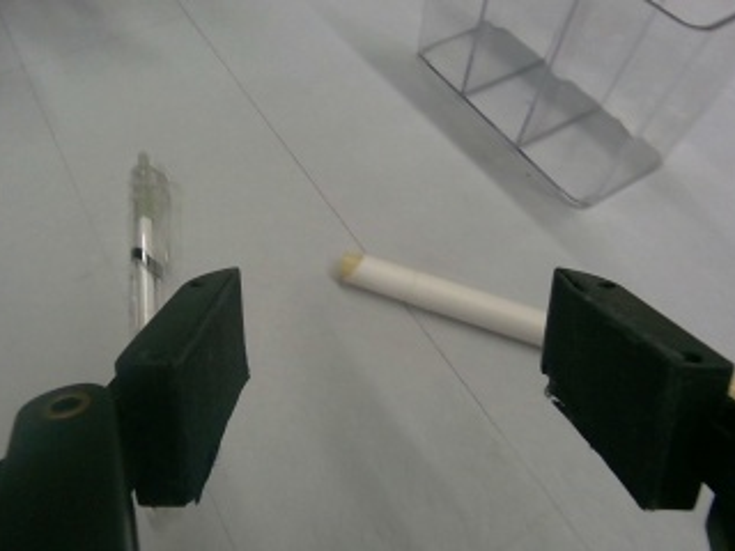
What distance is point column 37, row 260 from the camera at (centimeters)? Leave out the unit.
19.7
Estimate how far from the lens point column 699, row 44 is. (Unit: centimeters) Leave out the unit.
15.1
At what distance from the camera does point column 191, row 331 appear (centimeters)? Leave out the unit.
7.4
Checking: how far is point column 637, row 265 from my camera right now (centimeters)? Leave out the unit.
20.9
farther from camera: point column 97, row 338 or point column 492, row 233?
point column 492, row 233
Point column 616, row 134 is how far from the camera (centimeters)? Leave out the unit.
18.9
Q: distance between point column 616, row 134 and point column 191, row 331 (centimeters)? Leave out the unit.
17.6
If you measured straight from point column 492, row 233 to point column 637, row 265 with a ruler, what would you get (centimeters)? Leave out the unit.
6.0
